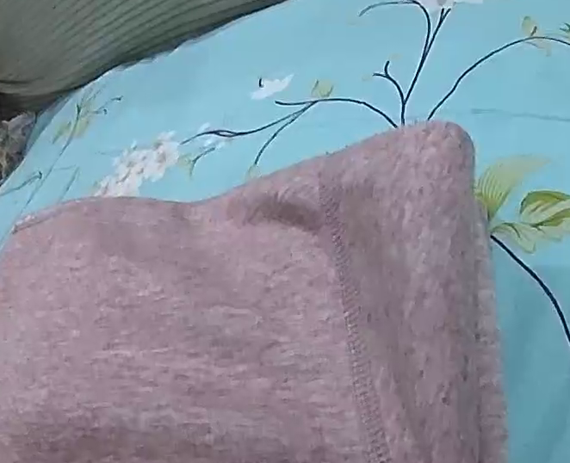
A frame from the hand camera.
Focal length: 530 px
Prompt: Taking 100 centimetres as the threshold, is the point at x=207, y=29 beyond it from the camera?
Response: No

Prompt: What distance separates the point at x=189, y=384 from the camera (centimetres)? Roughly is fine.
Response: 15 centimetres

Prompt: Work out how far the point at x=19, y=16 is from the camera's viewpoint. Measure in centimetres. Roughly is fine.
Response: 50 centimetres

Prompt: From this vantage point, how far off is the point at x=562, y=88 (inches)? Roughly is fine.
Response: 9 inches

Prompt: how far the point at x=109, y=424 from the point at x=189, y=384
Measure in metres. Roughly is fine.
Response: 0.03 metres

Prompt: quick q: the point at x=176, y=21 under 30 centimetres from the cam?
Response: No

